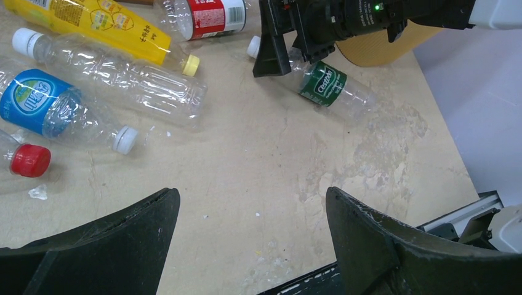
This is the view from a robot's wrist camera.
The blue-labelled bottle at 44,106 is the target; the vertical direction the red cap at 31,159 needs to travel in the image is up.
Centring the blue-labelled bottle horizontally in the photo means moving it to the right.
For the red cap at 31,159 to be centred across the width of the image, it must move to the right.
